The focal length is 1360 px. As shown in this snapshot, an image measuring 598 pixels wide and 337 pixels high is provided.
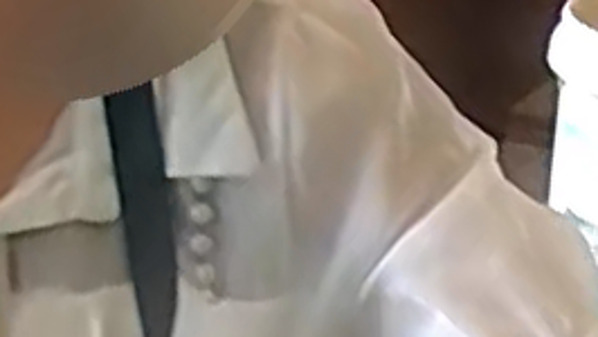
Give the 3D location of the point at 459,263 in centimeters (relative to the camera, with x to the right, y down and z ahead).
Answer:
(6.8, 4.1, 57.9)

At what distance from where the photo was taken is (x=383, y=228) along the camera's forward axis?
586mm

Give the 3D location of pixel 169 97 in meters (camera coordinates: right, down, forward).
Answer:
(-0.056, -0.031, 0.595)

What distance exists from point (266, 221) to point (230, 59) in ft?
0.24

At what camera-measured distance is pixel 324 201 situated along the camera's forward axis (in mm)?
601

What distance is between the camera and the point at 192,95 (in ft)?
1.95

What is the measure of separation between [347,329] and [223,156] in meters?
0.10

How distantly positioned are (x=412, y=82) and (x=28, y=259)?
18.5 centimetres

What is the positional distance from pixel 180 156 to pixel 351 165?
0.245 ft

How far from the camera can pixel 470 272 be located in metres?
0.57

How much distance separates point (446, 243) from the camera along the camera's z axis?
58.5 centimetres

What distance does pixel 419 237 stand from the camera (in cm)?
58.3

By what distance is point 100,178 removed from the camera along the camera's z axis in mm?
599

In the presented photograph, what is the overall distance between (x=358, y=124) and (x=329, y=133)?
0.01 m

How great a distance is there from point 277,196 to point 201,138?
45 millimetres

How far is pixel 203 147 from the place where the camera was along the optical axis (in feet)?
1.94

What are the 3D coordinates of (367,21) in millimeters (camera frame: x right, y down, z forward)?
(30, -65, 608)

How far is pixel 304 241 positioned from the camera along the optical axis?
607 millimetres
